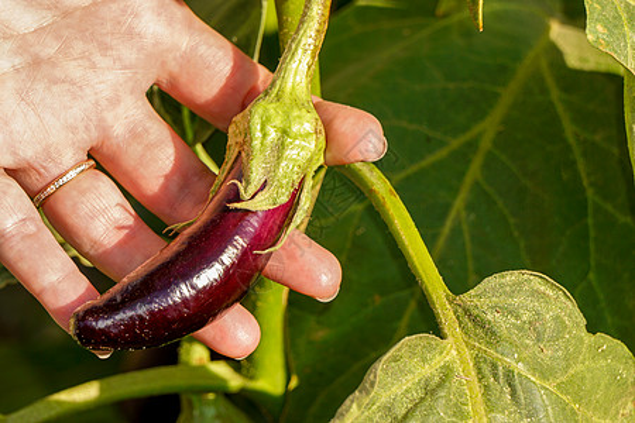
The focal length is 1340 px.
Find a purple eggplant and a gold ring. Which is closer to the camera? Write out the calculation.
Purple eggplant: at (186, 278), depth ≈ 32.7 cm
Gold ring: at (61, 181), depth ≈ 38.0 cm
Depths: 32.7 < 38.0
Answer: purple eggplant
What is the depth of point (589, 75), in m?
0.446
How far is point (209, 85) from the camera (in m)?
0.393
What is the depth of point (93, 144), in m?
0.390
